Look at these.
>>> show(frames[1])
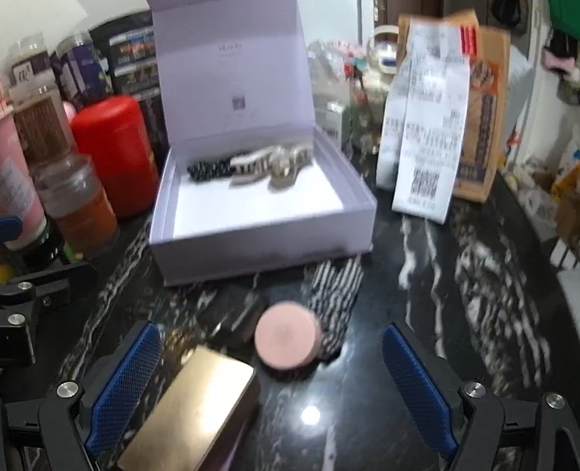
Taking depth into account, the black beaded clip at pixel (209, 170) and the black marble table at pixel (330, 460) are thirty-nine centimetres apart.
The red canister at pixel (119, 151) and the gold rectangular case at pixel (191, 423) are thirty-two centimetres apart.
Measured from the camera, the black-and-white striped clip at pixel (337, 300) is twenty-six centimetres away.
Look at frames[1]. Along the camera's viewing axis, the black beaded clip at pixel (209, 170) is forty-five centimetres out.
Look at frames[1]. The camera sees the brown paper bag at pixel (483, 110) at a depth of thirty-two centimetres.
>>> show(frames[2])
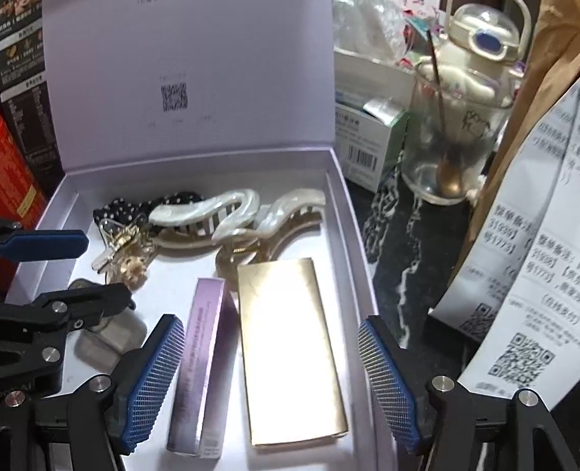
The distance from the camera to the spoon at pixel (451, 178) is twenty-six centimetres.
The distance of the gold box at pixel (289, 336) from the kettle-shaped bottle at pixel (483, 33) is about thirty-one centimetres.
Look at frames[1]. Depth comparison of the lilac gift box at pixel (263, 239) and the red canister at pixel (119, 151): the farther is the red canister.
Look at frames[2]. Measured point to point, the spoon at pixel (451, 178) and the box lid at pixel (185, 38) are twenty-five centimetres apart.
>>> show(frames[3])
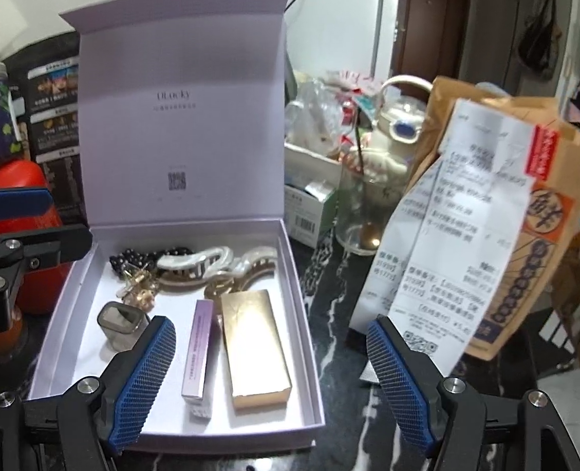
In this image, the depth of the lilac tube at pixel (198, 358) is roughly twenty-one centimetres.
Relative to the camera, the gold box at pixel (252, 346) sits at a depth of twenty-four centimetres.
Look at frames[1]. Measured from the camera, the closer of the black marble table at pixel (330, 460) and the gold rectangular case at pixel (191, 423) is the gold rectangular case.
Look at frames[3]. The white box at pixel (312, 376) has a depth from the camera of twenty-two centimetres.
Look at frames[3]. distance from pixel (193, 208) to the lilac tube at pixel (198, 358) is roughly seventeen centimetres
